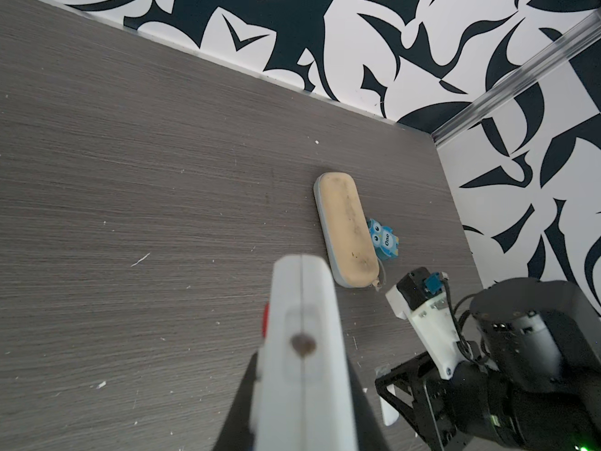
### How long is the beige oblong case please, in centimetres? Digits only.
17.6

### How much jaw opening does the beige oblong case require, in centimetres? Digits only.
7.3

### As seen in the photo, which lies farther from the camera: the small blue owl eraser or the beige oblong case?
small blue owl eraser

